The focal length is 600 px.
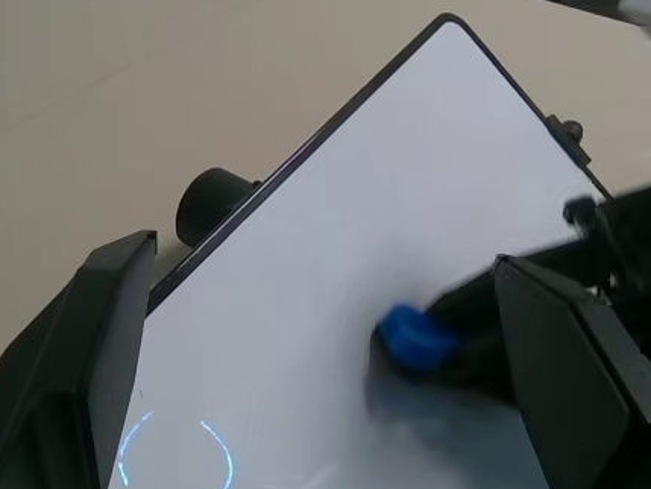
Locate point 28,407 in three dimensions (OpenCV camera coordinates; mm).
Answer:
(-37, 20, 71)

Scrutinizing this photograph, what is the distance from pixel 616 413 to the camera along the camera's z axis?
85 mm

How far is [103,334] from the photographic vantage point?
0.279ft

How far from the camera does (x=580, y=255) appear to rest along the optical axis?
24.0 centimetres

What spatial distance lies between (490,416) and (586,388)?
0.184 metres

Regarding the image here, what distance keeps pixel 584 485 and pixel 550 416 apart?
1.3 centimetres

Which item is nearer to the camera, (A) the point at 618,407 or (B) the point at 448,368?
(A) the point at 618,407

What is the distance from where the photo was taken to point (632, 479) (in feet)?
0.284

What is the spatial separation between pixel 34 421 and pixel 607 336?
3.25 inches

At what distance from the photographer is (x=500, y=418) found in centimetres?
26.7

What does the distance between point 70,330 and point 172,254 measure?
26.1cm

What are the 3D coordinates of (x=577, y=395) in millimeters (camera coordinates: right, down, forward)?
(38, 23, 95)

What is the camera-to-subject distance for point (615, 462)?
0.086 meters

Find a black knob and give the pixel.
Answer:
[216, 195]

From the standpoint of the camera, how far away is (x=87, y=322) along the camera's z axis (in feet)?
0.281

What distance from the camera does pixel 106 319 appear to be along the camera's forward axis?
8.7 centimetres
